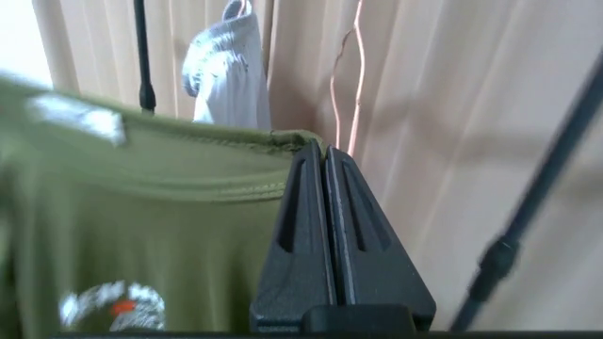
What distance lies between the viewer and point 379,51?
58.7 cm

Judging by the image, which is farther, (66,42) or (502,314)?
(66,42)

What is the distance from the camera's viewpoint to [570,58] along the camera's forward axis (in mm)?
459

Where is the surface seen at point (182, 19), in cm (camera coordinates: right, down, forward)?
(-30.3, -39.5, 79.2)

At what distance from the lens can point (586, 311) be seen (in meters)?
0.596

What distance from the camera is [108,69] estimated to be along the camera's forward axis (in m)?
1.035

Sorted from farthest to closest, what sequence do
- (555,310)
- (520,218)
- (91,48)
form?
1. (91,48)
2. (555,310)
3. (520,218)

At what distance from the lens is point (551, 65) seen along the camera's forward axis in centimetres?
47.2

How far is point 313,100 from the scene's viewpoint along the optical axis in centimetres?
70.2

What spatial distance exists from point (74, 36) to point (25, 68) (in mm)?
402

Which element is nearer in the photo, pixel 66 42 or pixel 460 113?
pixel 460 113

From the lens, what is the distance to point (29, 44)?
3.723 ft

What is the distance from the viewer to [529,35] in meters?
0.471

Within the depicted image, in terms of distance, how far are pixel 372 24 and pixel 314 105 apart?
209 mm

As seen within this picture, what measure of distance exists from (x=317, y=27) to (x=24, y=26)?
1151 mm

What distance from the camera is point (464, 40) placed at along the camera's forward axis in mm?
516

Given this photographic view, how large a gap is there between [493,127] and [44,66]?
1.485 meters

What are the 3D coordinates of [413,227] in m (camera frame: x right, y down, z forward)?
(0.260, 0.127, 0.702)

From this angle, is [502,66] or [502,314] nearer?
[502,66]

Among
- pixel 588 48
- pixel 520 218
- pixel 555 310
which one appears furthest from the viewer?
pixel 555 310

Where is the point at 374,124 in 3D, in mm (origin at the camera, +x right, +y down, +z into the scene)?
(159, -99, 653)

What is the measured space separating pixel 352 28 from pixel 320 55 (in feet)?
0.286

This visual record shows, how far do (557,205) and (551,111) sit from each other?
0.175m
